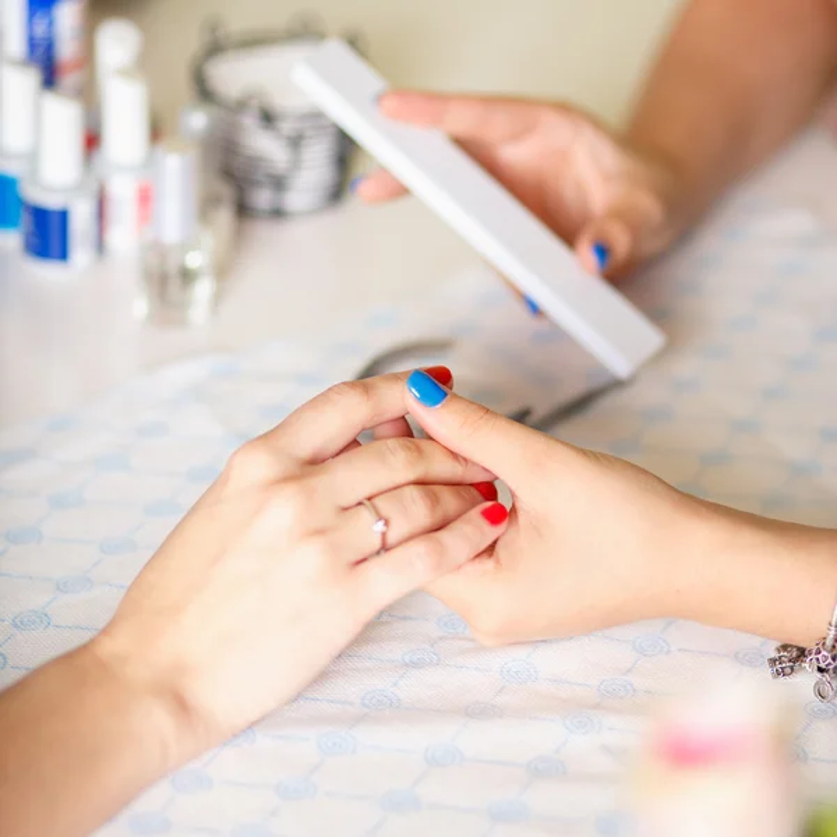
Based on the photo, the length of the white bottle cap at column 176, row 191 is estimated at 44 mm.
The range from the camera to the wire basket is 826 mm.
For the wire basket, the width is 95 mm.
Seen from the camera, the white bottle cap at column 176, row 191 lies at a depth of 778 mm.
Out of the nail polish bottle at column 124, row 163 and the silver ring at column 377, row 525, closest to the camera is the silver ring.
For the nail polish bottle at column 124, row 163, the width is 22 mm.
